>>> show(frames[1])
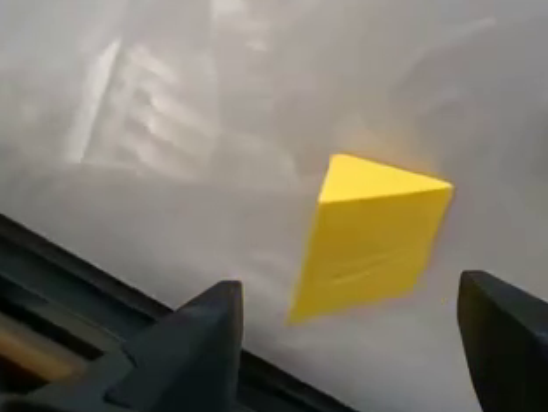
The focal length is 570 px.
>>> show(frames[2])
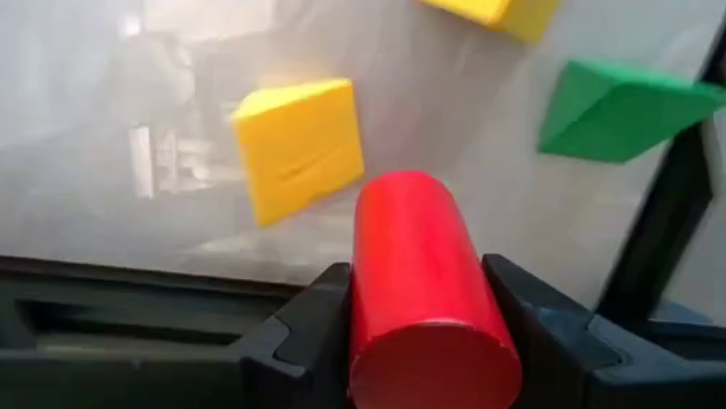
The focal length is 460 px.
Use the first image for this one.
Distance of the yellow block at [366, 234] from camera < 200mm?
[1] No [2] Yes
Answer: [2] Yes
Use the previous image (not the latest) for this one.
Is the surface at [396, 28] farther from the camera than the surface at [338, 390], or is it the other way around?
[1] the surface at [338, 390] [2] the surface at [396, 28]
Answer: [1] the surface at [338, 390]
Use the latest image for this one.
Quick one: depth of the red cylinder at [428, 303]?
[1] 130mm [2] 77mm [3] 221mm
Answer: [2] 77mm
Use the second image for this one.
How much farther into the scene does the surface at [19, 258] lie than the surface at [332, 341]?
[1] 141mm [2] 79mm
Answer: [2] 79mm
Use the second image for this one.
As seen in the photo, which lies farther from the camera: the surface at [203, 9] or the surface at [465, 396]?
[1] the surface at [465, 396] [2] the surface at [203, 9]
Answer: [2] the surface at [203, 9]
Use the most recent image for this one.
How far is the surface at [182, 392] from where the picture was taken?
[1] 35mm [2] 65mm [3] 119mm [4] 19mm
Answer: [1] 35mm
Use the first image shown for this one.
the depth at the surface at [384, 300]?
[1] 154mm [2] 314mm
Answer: [1] 154mm
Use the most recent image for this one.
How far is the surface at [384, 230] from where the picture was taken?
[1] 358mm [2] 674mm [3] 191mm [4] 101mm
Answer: [4] 101mm
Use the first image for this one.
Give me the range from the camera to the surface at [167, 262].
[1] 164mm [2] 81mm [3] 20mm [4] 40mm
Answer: [1] 164mm
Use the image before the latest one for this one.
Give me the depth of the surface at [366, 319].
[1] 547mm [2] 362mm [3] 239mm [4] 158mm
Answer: [4] 158mm
